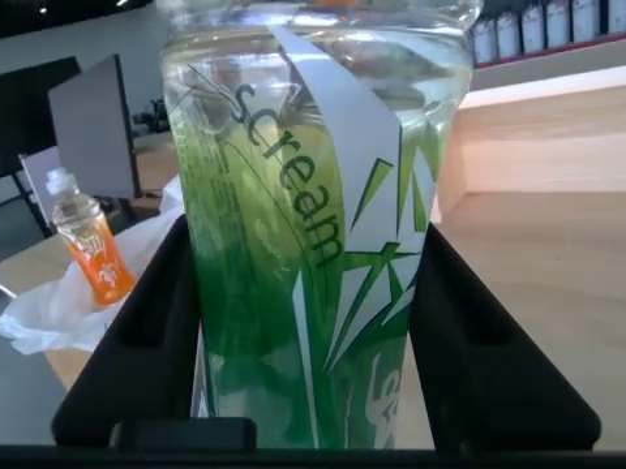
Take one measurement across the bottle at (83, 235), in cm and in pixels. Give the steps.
True size ≈ 6.2 cm
Endpoints: (67, 244), (107, 224)
Size in the image = sqrt((107 - 67)^2 + (244 - 224)^2) = 45 px
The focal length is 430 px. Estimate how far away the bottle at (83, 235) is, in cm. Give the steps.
Distance from the camera = focal length * true size / size in the image = 430 * 6.2 / 45 = 59.2 cm
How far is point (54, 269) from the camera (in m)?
0.88
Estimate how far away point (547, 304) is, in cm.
37.7
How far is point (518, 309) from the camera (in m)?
0.38
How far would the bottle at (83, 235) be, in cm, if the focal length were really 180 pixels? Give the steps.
Distance from the camera = focal length * true size / size in the image = 180 * 6.2 / 45 = 24.8 cm
